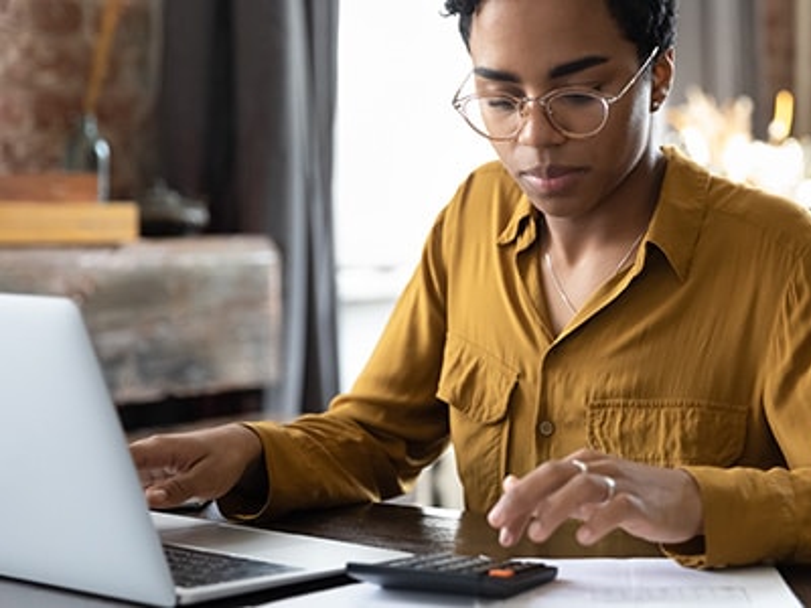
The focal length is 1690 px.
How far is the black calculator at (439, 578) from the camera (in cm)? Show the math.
Endpoints: (347, 564), (550, 582)
Real span ≈ 14.9 cm
Span in the image = √((550 − 347)² + (582 − 564)²) = 204 px
Distance = focal length × real span ÷ span in the image = 1690 × 14.9 ÷ 204 = 123.4 cm
